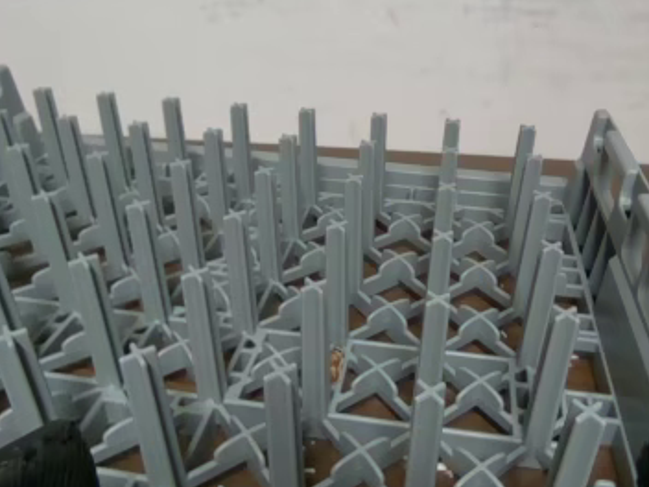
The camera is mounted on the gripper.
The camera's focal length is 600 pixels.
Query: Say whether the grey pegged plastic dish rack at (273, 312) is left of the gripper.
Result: Yes
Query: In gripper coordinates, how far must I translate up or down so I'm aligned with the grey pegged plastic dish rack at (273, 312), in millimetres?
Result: down by 133
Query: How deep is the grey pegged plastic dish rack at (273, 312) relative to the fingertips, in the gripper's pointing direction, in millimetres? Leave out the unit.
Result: 249
